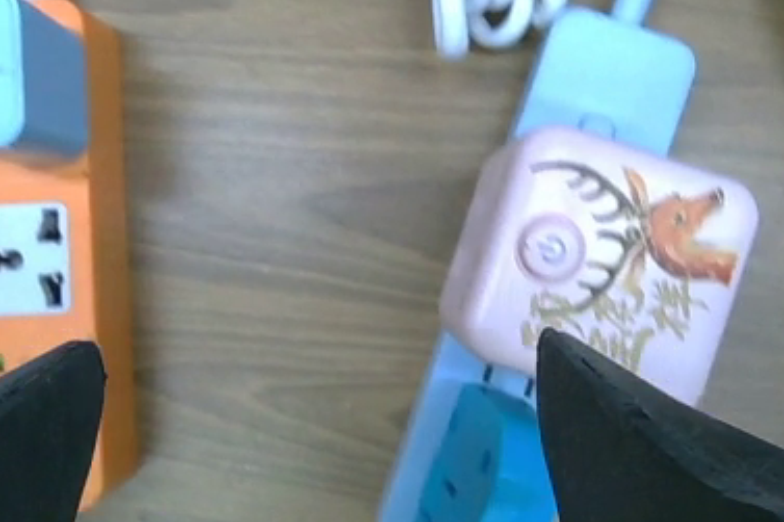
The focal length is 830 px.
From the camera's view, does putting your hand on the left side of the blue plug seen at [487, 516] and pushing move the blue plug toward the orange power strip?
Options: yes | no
no
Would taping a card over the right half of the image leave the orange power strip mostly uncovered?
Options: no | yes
yes
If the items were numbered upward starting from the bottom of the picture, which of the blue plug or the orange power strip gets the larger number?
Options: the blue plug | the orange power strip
the orange power strip
